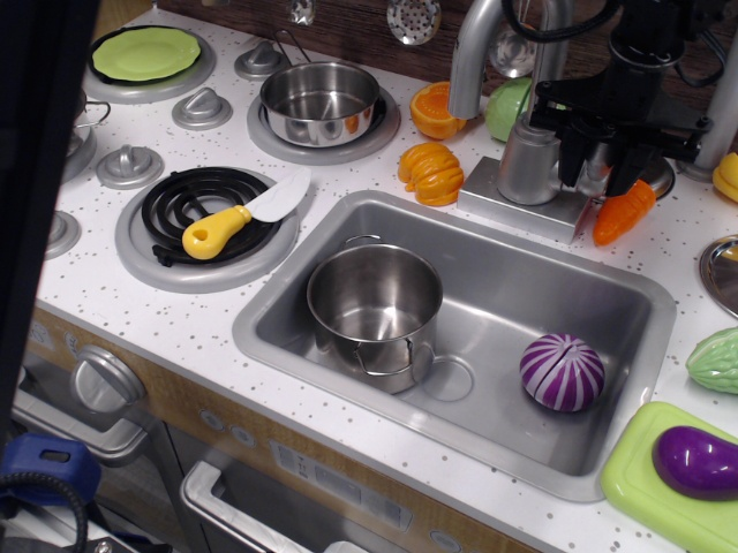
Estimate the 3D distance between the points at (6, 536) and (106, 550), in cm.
4.0
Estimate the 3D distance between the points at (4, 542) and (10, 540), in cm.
0.3
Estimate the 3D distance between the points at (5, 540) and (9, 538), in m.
0.002
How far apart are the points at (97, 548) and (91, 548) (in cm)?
0.2
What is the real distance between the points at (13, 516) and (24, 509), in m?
0.004
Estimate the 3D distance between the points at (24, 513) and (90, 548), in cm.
3.2
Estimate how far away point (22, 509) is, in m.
0.273
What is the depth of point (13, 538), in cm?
26.5
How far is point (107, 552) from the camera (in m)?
0.262
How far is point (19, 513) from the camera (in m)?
0.272
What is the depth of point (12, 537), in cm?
26.6
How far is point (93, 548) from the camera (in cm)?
26.3
